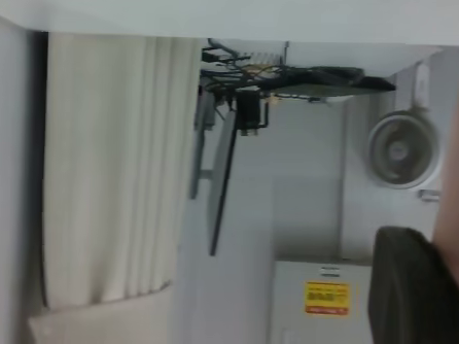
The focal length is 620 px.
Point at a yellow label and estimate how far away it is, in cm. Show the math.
Position in the image: (325, 298)
Edges: (305, 298), (349, 298)
Size in pixels = 349 - 305 = 44 px
Physical size ~ 16.2 cm
Distance from the camera = focal length * physical size / size in pixels = 620 * 16.2 / 44 = 228.3 cm
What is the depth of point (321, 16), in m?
0.565
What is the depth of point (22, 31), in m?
0.713
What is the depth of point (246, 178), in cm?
244.8
